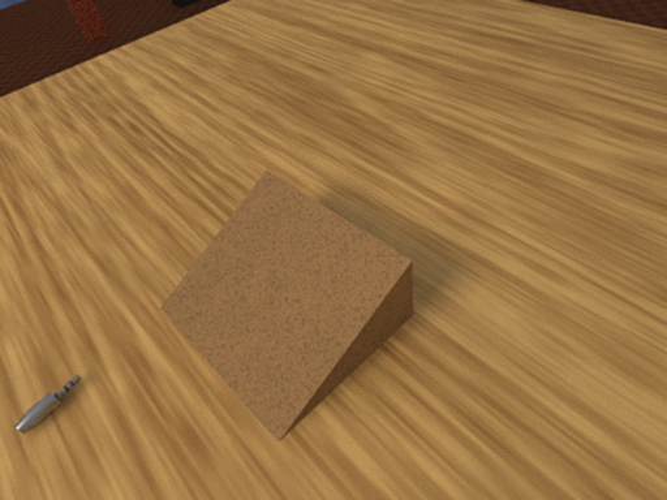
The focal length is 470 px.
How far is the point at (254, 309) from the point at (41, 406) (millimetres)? about 117 mm
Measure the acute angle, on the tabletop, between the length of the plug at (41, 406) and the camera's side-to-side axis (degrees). about 53 degrees
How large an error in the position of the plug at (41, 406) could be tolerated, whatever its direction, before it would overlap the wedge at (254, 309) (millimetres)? about 54 mm
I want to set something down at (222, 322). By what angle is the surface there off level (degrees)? about 25 degrees
